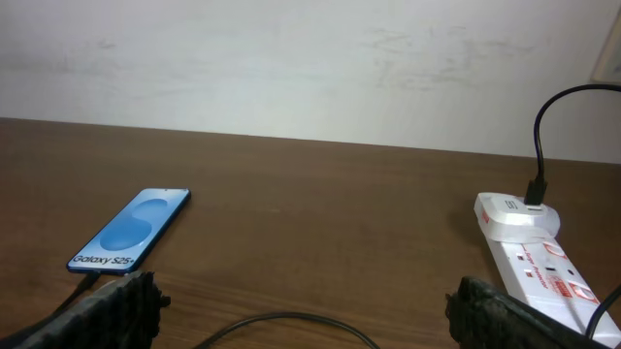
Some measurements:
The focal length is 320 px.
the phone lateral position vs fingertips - Left 21.4 cm
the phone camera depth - 34.4 cm
